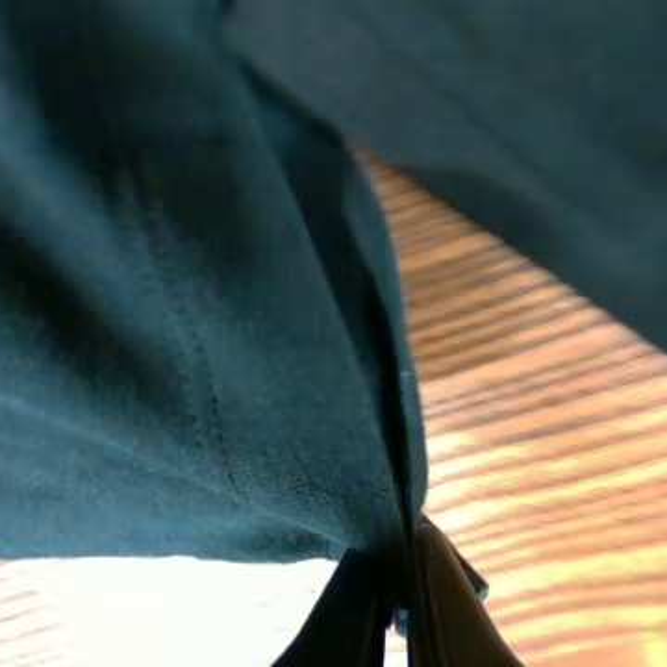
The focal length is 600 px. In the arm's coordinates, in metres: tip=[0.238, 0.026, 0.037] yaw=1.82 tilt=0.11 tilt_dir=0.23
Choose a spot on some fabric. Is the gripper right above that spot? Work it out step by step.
Fabric: pixel (113, 380)
Spot straight below the gripper: (395, 383)
Offset right in the image: about -0.063 m
Offset up in the image: about 0.001 m
Image right, in the arm's axes = (cos(yaw), sin(yaw)) = (cos(1.82), sin(1.82)) = (-0.247, 0.969)
Image up, in the arm's axes = (-sin(yaw), cos(yaw)) = (-0.969, -0.247)
Move = offset right * image right + offset up * image up = -0.063 * (-0.247, 0.969) + 0.001 * (-0.969, -0.247) = (0.015, -0.061) m
Target = tip + move = (0.238, 0.026) + (0.015, -0.061) = (0.253, -0.035) m
Length of the move = sqrt(0.015^2 + (-0.061)^2) = 0.063 m
Lined up (within 0.02 m)? 0.063 >= 0.02, so no
